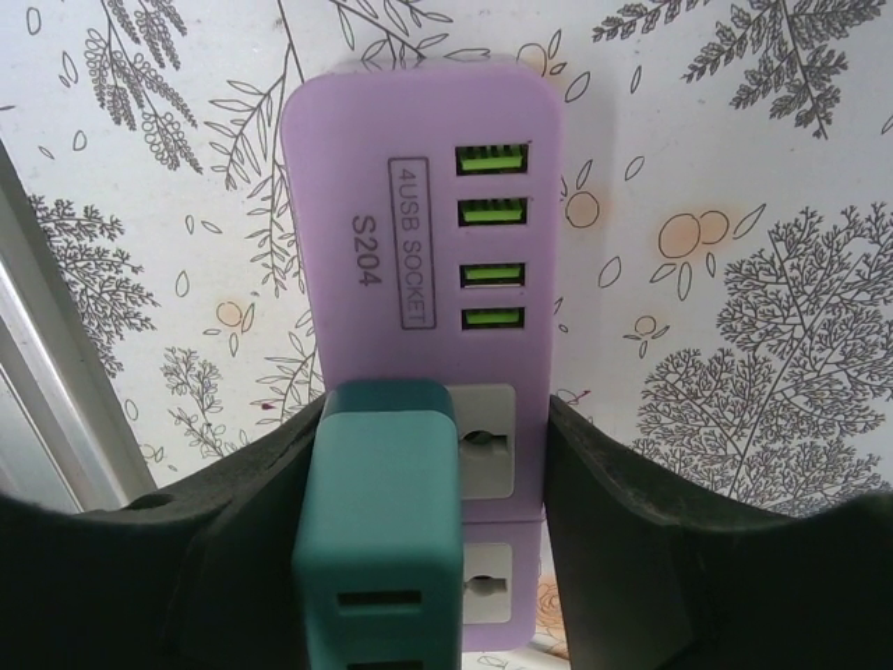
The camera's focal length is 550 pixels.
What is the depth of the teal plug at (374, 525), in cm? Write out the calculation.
Real span ≈ 2.5 cm
Edge pixels: (300, 525), (459, 525)
Span in pixels = 459 - 300 = 159 px
Depth = focal length × real span / span in pixels = 550 × 2.5 / 159 = 8.6 cm
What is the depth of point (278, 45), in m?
0.117
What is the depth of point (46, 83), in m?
0.124
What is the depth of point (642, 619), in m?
0.067
